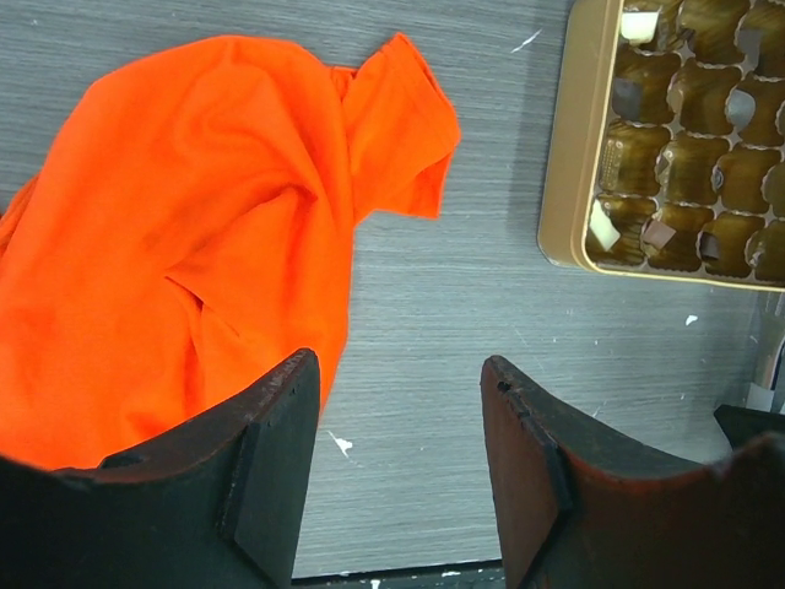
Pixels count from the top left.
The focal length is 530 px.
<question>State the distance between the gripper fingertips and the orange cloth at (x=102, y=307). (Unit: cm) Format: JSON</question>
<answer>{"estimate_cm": 23.2}</answer>
